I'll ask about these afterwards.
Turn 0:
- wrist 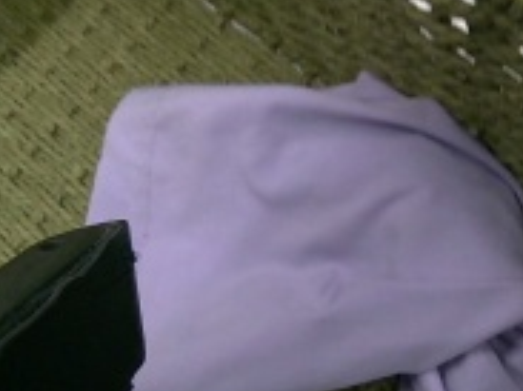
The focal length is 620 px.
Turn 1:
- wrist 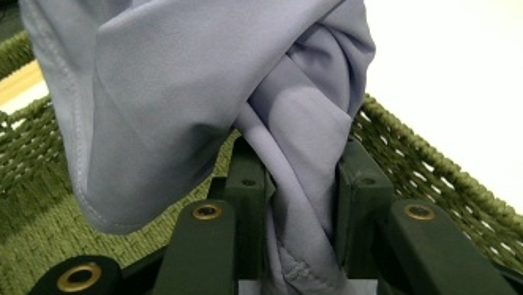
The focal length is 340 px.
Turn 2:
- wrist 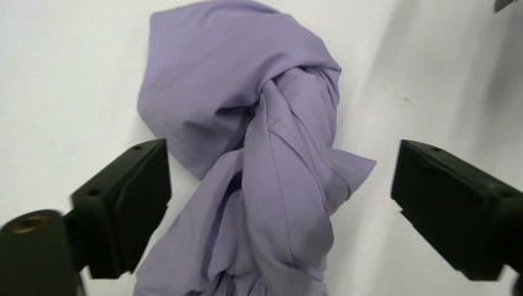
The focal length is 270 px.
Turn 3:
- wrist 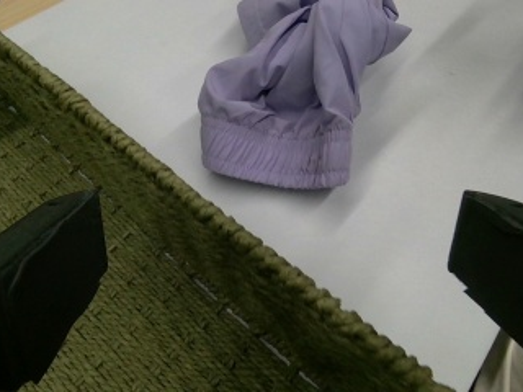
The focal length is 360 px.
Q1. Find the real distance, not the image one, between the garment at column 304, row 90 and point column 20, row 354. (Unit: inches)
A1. About 8.7 inches.

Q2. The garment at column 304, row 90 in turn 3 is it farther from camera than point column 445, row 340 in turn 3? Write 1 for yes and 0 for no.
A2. 1

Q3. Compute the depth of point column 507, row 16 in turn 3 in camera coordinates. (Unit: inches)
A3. About 14.8 inches.

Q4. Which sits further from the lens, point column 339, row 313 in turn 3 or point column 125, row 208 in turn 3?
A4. Point column 125, row 208 in turn 3.

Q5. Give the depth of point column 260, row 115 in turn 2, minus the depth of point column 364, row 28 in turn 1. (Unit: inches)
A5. 1.4 inches.

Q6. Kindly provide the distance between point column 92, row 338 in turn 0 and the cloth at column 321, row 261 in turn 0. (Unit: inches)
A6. About 4.2 inches.

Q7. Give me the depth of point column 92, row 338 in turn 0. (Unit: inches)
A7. About 3.3 inches.

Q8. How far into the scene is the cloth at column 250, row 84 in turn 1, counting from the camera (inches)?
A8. About 3.4 inches.

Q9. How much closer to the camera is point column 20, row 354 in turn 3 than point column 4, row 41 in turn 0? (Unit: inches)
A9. 10.1 inches.

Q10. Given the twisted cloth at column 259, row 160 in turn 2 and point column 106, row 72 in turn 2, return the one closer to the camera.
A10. The twisted cloth at column 259, row 160 in turn 2.

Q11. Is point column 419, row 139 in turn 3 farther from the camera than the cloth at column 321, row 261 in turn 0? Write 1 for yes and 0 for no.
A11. 1

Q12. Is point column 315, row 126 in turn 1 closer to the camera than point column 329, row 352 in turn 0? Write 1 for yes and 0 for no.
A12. 1

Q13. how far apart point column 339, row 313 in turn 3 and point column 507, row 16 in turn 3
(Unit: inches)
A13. About 16.6 inches.

